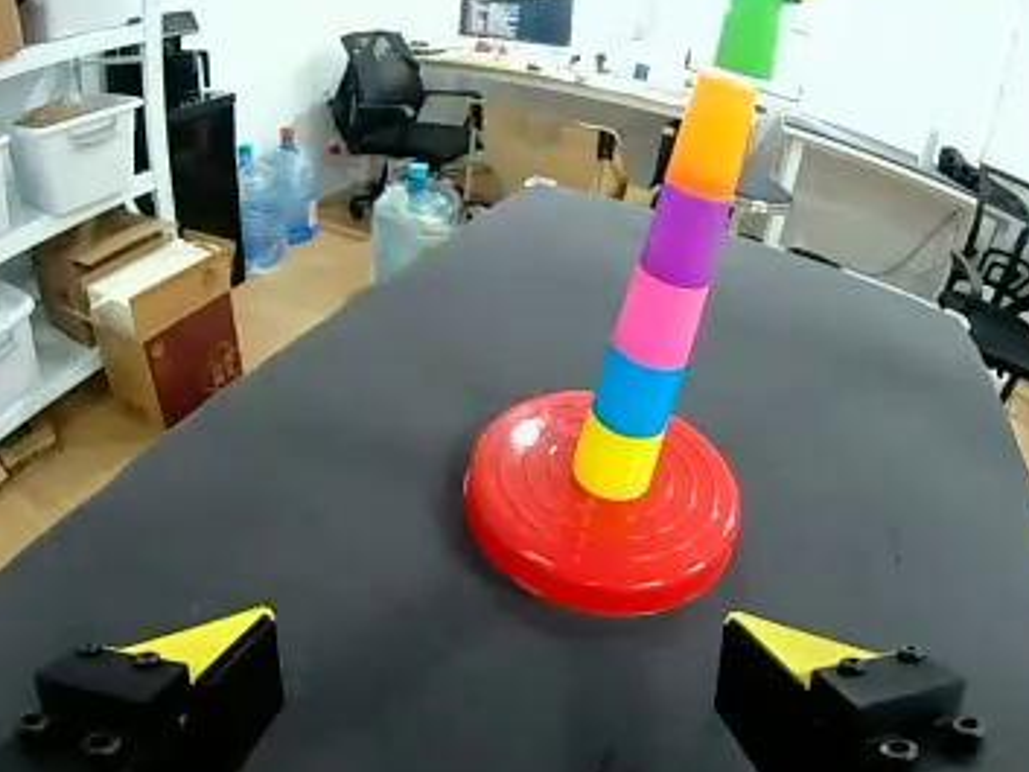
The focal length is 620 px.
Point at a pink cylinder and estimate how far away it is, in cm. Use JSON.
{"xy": [657, 330], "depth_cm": 29.5}
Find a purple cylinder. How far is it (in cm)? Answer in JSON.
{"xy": [689, 225], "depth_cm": 26.7}
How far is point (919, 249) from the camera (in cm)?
255.5
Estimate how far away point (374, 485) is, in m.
0.38
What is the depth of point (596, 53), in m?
2.72
